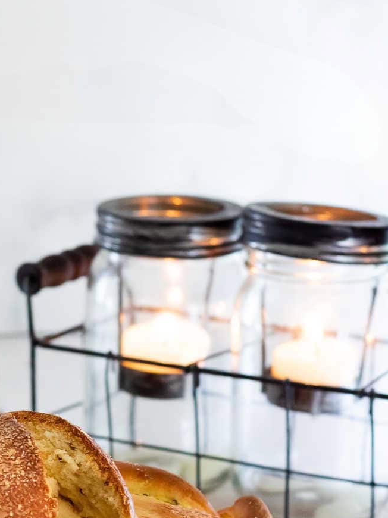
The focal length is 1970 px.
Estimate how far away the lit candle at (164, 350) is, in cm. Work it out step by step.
Edge pixels: (120, 348), (210, 348)
True span ≈ 5.7 cm
Apparent span = 210 − 120 = 90 px
Depth = focal length × true span ÷ apparent span = 1970 × 5.7 ÷ 90 = 124.8 cm
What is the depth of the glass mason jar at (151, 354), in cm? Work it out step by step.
Edge pixels: (213, 198), (206, 493)
True span ≈ 19.0 cm
Apparent span = √((213 − 206)² + (493 − 198)²) = 295 px
Depth = focal length × true span ÷ apparent span = 1970 × 19.0 ÷ 295 = 126.9 cm
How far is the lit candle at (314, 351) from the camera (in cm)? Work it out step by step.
Edge pixels: (270, 357), (359, 356)
True span ≈ 5.4 cm
Apparent span = √((359 − 270)² + (357 − 356)²) = 89 px
Depth = focal length × true span ÷ apparent span = 1970 × 5.4 ÷ 89 = 119.5 cm
